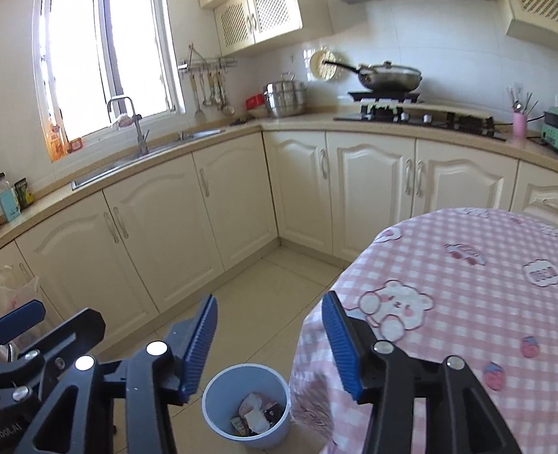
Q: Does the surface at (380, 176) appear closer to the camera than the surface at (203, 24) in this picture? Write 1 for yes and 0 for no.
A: 1
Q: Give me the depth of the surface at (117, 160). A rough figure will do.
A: 1.2 metres
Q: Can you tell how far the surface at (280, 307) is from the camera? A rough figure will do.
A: 1.2 metres
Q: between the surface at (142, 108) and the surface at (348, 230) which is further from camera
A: the surface at (142, 108)
